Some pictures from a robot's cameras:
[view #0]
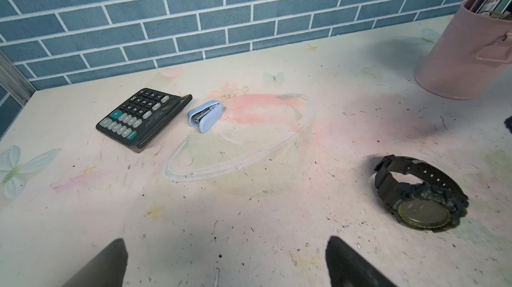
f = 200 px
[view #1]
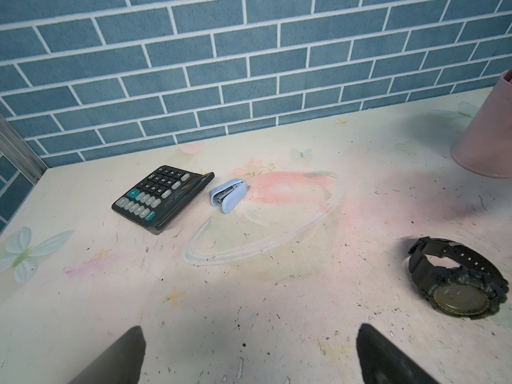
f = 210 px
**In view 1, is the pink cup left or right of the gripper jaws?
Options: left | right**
right

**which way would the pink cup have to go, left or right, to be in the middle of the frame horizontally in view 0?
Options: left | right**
left

